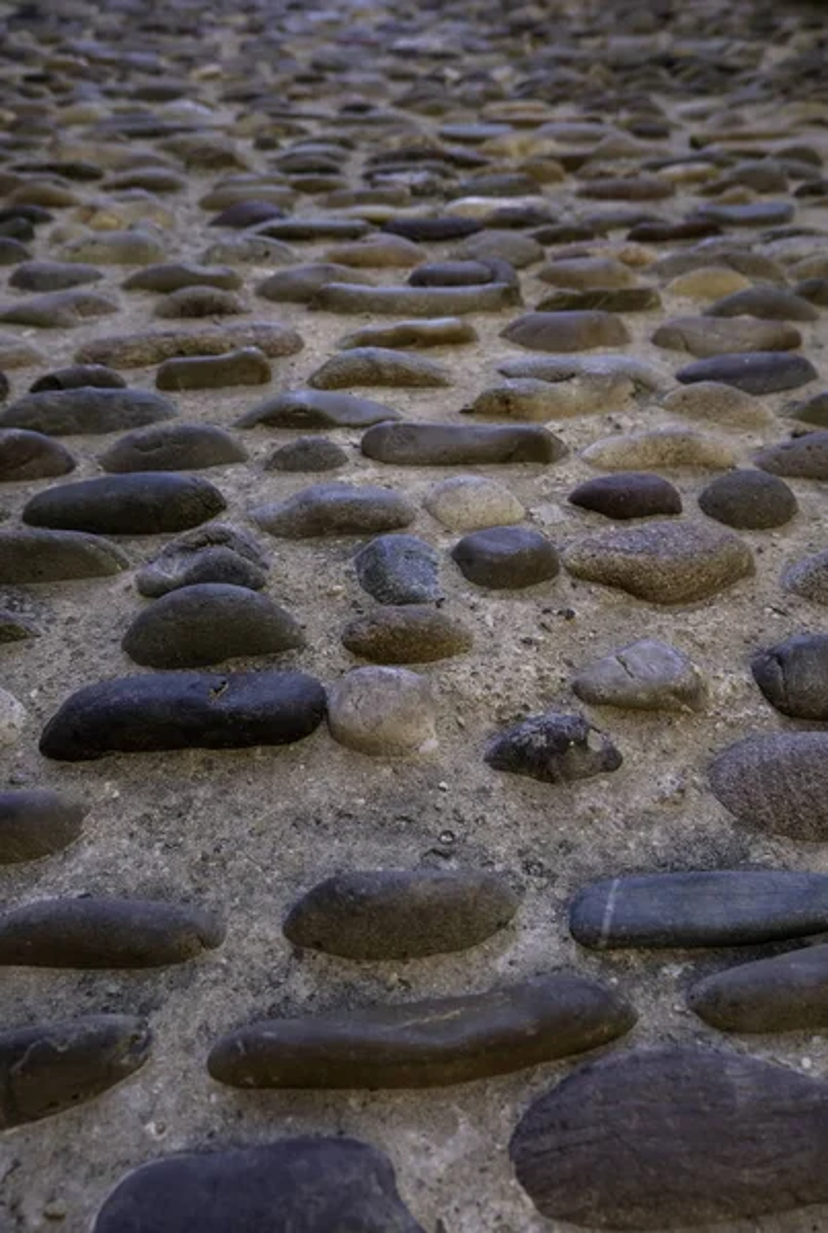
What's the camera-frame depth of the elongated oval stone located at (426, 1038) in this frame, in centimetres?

Depth: 68.7 cm.

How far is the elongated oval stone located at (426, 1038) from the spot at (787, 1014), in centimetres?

Roughly 15.3 cm.

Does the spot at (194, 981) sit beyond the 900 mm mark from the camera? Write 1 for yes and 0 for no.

0

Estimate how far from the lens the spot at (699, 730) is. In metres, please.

That's 0.874 m.

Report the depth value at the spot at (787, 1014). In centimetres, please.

The depth is 70.6 cm.

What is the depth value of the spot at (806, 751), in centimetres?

82.5 cm from the camera.

